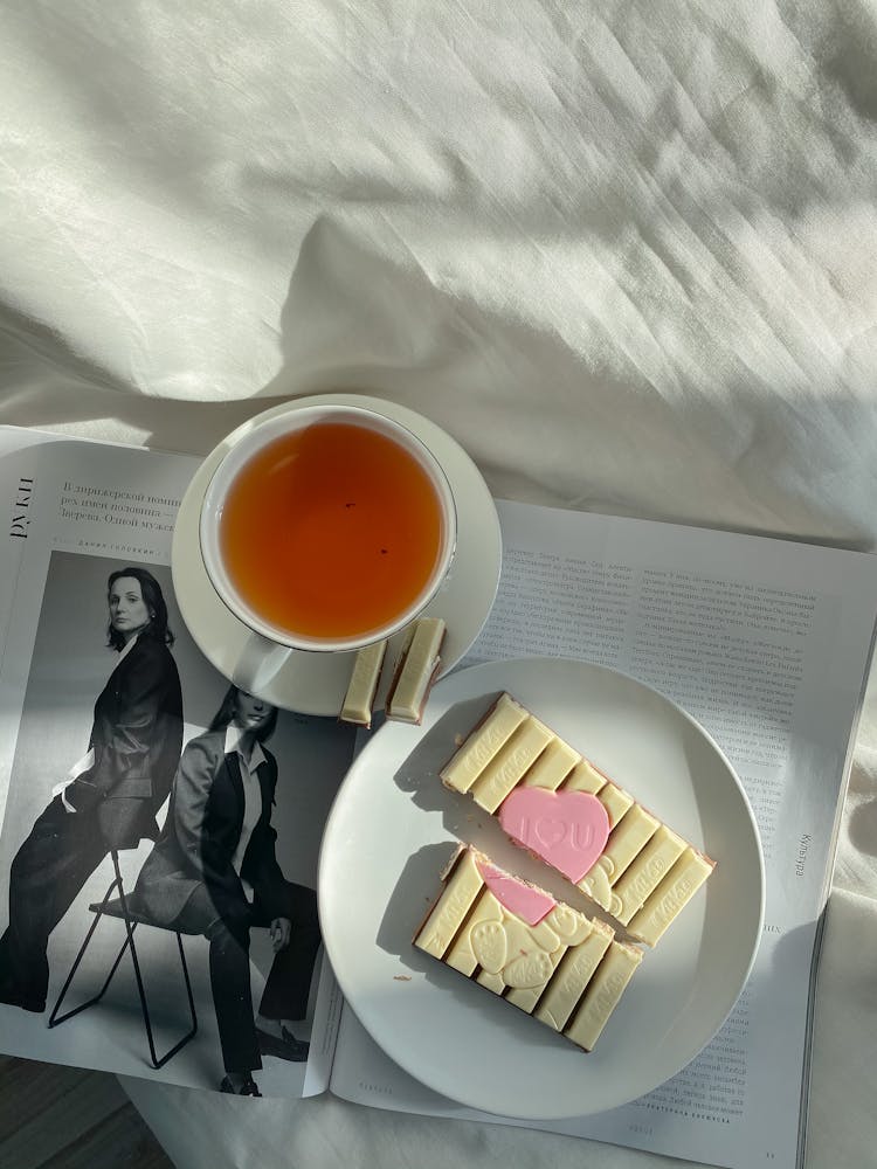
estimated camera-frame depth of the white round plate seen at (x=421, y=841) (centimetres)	59.6
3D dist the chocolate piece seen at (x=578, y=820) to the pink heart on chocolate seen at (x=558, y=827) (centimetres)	0.9
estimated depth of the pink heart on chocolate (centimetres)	58.5
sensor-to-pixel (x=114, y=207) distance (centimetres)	54.6
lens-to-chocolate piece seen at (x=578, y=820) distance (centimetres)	58.4
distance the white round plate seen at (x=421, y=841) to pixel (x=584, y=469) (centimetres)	18.3
